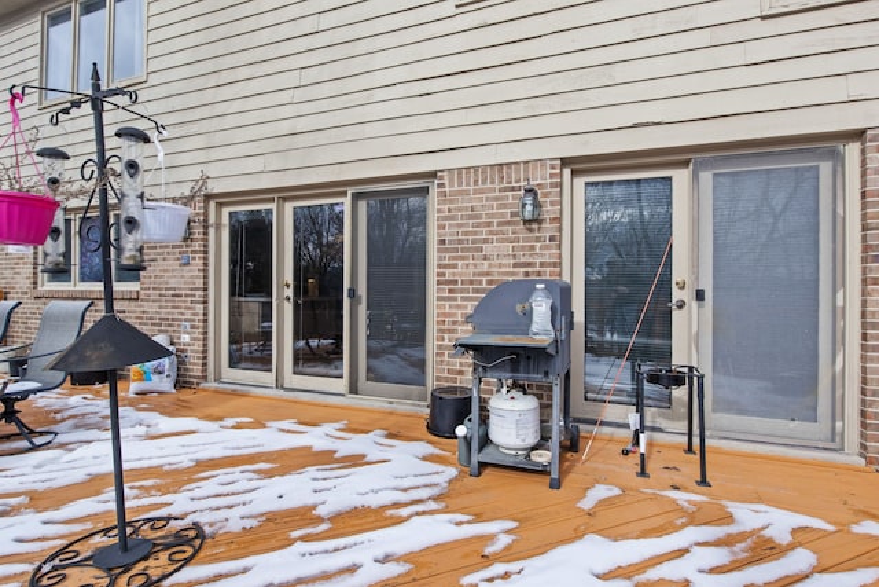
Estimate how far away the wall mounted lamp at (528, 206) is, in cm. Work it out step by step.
Edge pixels: (530, 184), (530, 223)
Real span ≈ 28.9 cm
Span in pixels = 223 − 184 = 39 px
Focal length ≈ 470 px
Depth = focal length × real span ÷ span in pixels = 470 × 28.9 ÷ 39 = 348.3 cm
